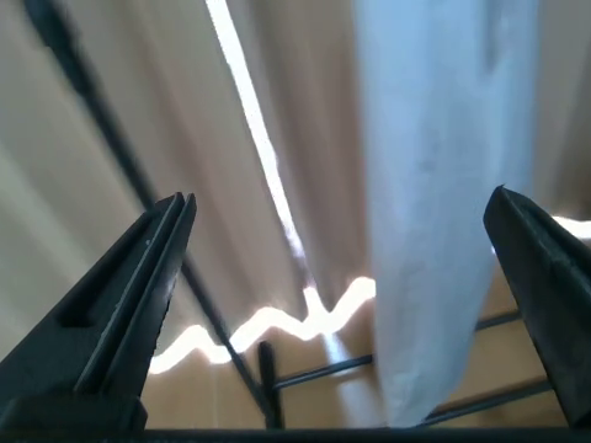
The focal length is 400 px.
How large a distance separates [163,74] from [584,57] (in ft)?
2.447

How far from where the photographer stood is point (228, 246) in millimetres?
896

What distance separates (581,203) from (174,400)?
1.103 metres

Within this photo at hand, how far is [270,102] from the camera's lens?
71.8 cm

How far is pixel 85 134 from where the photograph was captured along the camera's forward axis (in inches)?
28.31

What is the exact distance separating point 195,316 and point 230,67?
0.655m

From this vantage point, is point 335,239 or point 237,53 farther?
point 335,239

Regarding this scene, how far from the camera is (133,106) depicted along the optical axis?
69.0cm

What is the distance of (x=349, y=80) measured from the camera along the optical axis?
0.704 metres

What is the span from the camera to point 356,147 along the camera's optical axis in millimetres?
788

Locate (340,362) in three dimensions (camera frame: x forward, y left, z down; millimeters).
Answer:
(958, -108, 339)

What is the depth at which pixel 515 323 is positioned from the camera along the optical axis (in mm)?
935

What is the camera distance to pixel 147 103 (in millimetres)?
690

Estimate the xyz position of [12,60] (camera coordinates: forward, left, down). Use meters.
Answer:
(0.638, 0.444, -0.253)

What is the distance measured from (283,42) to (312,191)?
0.297 metres

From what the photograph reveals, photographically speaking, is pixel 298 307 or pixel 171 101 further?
pixel 298 307

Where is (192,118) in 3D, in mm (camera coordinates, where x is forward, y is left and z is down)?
(714, 182, -183)

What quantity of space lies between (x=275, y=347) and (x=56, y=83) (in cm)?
75.4

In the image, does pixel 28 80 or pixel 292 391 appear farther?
pixel 292 391

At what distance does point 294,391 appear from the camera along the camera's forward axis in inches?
37.29

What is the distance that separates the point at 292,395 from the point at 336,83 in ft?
2.312
